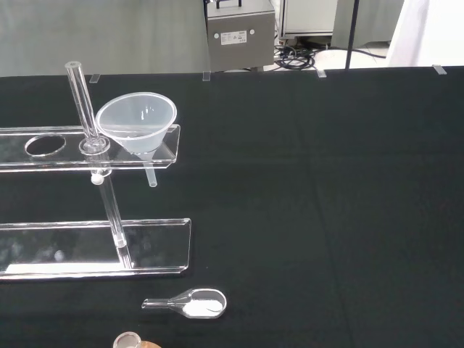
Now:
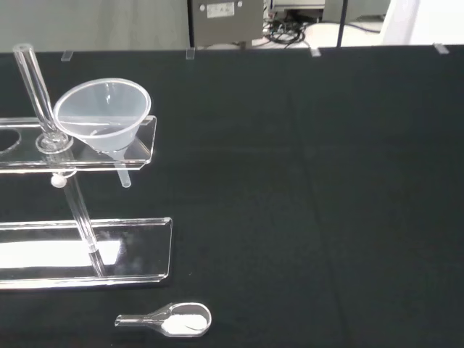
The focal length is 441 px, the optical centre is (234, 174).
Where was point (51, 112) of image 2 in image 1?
[93, 119]
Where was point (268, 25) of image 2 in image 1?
[279, 51]
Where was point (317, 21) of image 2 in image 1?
[326, 47]
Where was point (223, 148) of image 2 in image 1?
[237, 158]
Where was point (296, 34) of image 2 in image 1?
[306, 60]
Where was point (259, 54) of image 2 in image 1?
[269, 75]
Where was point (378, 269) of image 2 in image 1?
[377, 263]
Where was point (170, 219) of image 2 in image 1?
[189, 219]
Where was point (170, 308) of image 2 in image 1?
[190, 293]
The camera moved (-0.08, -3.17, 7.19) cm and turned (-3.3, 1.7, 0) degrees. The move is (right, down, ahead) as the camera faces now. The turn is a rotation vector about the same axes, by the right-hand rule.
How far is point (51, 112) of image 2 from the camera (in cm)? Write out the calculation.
In image 1: (93, 119)
Lens distortion: small
Without the rotation = (93, 119) rotated by (3.3, -1.7, 0) degrees = (77, 92)
Shift in x = 77 − 51 = 26 px
Pixels from centre = 77 − 234 = -157 px
Depth = (focal length × move right − pixels from centre × move ahead) / shift = (441 × (-0.08) − (-157) × 7.19) / 26 = (-35.28 − (-1128.83)) / 26 = 1093.55 / 26 = 42.1 cm
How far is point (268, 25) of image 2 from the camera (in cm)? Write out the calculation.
In image 1: (279, 51)
Lens distortion: small
Without the rotation = (279, 51) rotated by (3.3, -1.7, 0) degrees = (267, 24)
Shift in x = 267 − 268 = -1 px, too small to triangulate
Estimated depth ≈ 240.8 cm
